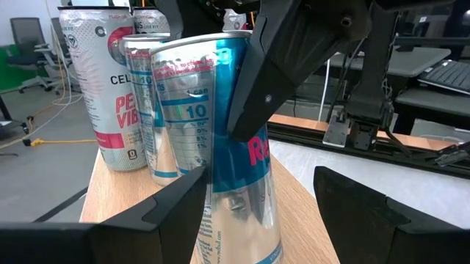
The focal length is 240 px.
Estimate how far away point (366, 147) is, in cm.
53.9
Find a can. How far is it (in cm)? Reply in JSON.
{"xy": [97, 26], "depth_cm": 19.1}
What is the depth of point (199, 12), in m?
0.142
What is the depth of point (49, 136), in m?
2.463
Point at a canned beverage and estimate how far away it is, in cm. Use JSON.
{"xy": [196, 62], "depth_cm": 9.9}
